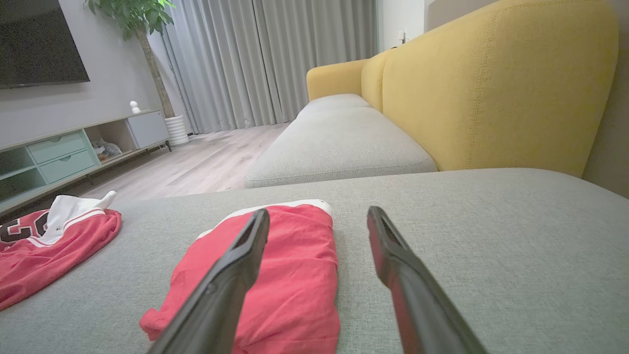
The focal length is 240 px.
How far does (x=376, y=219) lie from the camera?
9.9 centimetres

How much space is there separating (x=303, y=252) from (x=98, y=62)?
3433 millimetres

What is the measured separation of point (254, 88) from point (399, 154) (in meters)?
3.44

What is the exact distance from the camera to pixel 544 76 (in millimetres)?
465

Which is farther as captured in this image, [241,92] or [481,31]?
[241,92]

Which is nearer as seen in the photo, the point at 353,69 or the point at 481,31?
the point at 481,31

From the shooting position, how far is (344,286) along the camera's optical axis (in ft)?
0.77

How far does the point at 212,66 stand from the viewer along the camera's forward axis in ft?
11.44

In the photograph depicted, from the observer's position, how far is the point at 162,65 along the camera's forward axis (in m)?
3.39

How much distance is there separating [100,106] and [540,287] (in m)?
3.42

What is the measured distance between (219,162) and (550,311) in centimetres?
230.5

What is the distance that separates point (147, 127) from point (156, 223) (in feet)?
9.09

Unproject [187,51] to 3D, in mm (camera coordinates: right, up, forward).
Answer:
(-1822, 2089, 3419)

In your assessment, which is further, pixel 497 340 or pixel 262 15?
pixel 262 15

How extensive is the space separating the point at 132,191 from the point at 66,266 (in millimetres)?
1831

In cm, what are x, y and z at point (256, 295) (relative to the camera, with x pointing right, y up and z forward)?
(-4.8, -8.1, 20.0)

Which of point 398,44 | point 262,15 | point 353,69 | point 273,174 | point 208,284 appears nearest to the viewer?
point 208,284

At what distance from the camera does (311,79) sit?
9.004 feet

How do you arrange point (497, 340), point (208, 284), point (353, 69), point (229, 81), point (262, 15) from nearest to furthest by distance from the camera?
point (208, 284) < point (497, 340) < point (353, 69) < point (262, 15) < point (229, 81)

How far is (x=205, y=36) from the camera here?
10.907 feet

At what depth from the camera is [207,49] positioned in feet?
11.13

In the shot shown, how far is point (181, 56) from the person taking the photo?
3451 millimetres

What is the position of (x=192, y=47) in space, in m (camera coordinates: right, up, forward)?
(-1.738, 2.129, 3.393)
